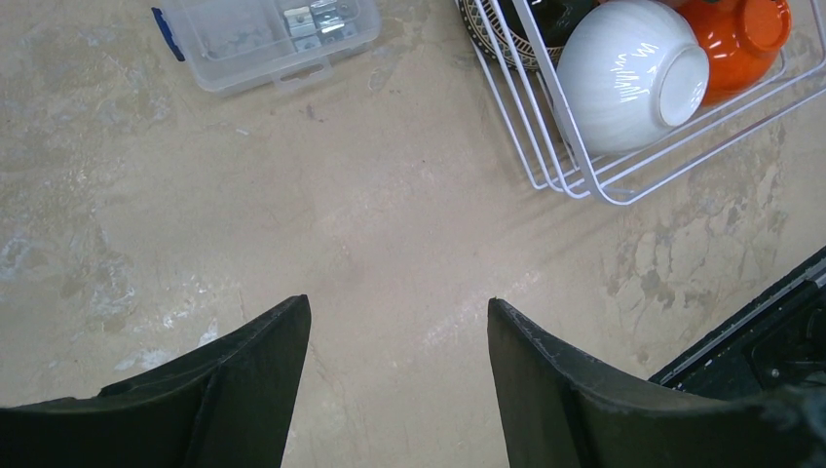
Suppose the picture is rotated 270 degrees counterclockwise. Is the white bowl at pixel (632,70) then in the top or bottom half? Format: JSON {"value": "bottom"}
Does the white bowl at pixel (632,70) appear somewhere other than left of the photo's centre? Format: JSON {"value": "yes"}
